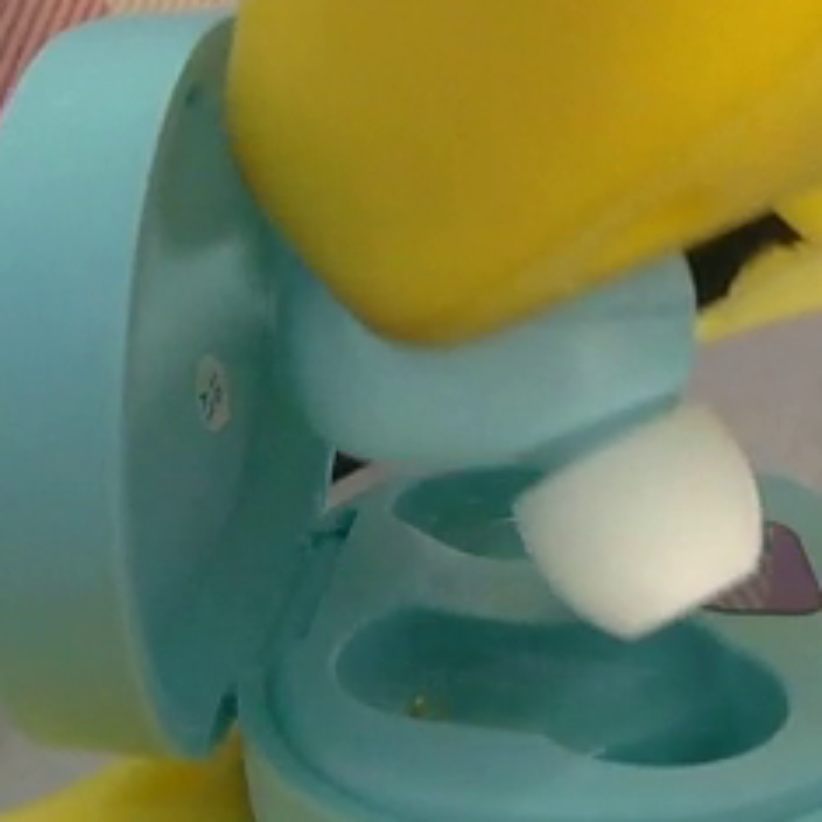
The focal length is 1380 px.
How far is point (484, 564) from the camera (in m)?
0.082
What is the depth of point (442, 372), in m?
0.065
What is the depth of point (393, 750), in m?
0.065
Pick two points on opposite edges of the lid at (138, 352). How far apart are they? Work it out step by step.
Real size ≈ 3.5 cm
Edges: (138, 19), (138, 750)
Size in pixels = 750 − 19 = 731 px
